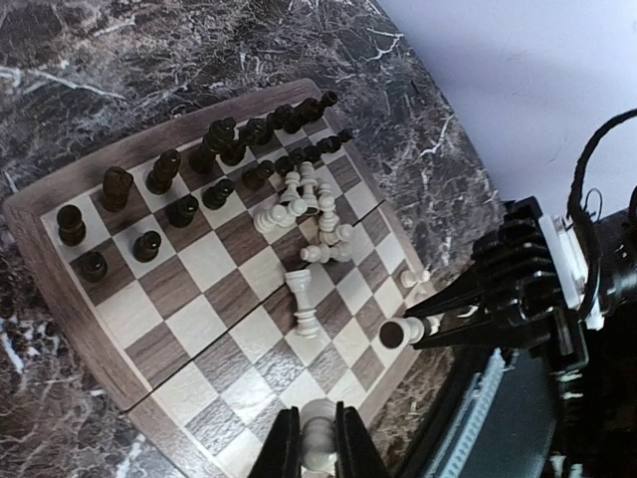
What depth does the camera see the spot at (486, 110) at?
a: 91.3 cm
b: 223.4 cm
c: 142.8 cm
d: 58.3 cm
d

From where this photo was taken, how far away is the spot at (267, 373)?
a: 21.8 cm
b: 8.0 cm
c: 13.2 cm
a

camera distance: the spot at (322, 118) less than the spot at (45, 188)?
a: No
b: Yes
a

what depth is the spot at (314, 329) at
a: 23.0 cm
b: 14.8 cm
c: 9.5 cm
a

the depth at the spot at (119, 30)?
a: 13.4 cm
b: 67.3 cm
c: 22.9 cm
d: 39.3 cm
c

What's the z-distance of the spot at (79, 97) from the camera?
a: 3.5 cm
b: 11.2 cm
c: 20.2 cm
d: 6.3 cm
c

